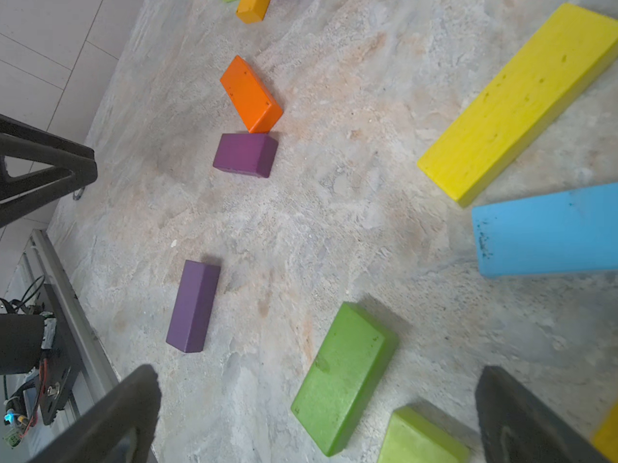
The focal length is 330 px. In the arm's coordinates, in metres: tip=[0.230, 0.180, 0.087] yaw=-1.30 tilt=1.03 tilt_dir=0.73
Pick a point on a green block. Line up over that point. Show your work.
Green block: at (359, 344)
Spot straight below the gripper: (419, 368)
Offset right in the image ≈ -0.025 m
Offset up in the image ≈ 0.009 m
Image right, in the arm's axes = (cos(yaw), sin(yaw)) = (cos(-1.30), sin(-1.30)) = (0.267, -0.964)
Image up, in the arm's axes = (-sin(yaw), cos(yaw)) = (0.964, 0.267)
Move = offset right × image right + offset up × image up = -0.025 × (0.267, -0.964) + 0.009 × (0.964, 0.267) = (0.002, 0.027) m
Target = tip + move = (0.230, 0.180) + (0.002, 0.027) = (0.232, 0.207) m
Distance to move = √(0.002² + 0.027²) = 0.027 m
Lined up before the move (within 0.02 m)? 0.027 ≥ 0.02, so no
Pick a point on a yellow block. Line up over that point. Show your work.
Yellow block: at (579, 41)
Spot straight below the gripper: (419, 368)
Offset right in the image ≈ 0.091 m
Offset up in the image ≈ 0.119 m
Image right, in the arm's axes = (cos(yaw), sin(yaw)) = (cos(-1.30), sin(-1.30)) = (0.267, -0.964)
Image up, in the arm's axes = (-sin(yaw), cos(yaw)) = (0.964, 0.267)
Move = offset right × image right + offset up × image up = 0.091 × (0.267, -0.964) + 0.119 × (0.964, 0.267) = (0.139, -0.056) m
Target = tip + move = (0.230, 0.180) + (0.139, -0.056) = (0.369, 0.124) m
Distance to move = √(0.139² + (-0.056)²) = 0.150 m
Lined up before the move (within 0.02 m)? 0.150 ≥ 0.02, so no
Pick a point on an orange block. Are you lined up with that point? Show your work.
Orange block: at (255, 104)
Spot straight below the gripper: (419, 368)
Offset right in the image ≈ -0.108 m
Offset up in the image ≈ 0.178 m
Image right, in the arm's axes = (cos(yaw), sin(yaw)) = (cos(-1.30), sin(-1.30)) = (0.267, -0.964)
Image up, in the arm's axes = (-sin(yaw), cos(yaw)) = (0.964, 0.267)
Move = offset right × image right + offset up × image up = -0.108 × (0.267, -0.964) + 0.178 × (0.964, 0.267) = (0.143, 0.152) m
Target = tip + move = (0.230, 0.180) + (0.143, 0.152) = (0.373, 0.332) m
Distance to move = √(0.143² + 0.152²) = 0.209 m
Lined up (within 0.02 m)? 0.209 ≥ 0.02, so no
